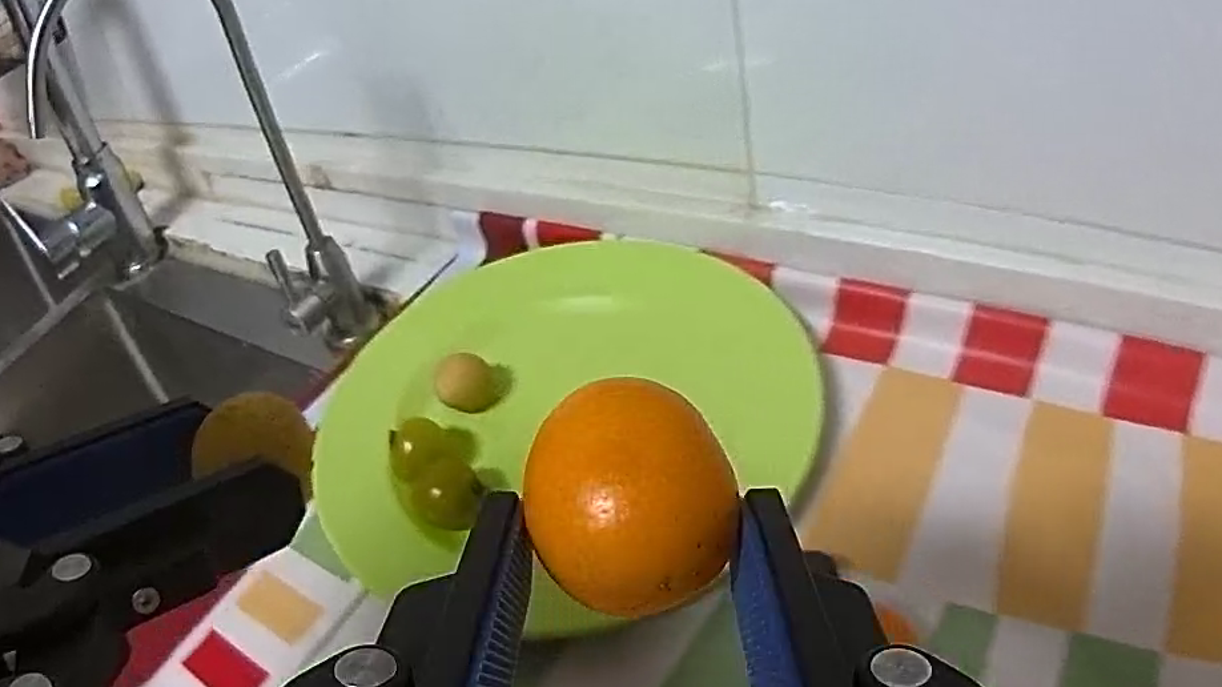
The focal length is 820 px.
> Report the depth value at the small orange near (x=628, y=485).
Approx. 10.5 cm
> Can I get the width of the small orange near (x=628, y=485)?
Approx. 2.9 cm
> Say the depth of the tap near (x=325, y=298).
Approx. 43.7 cm
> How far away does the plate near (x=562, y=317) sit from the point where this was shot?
Approx. 39.8 cm
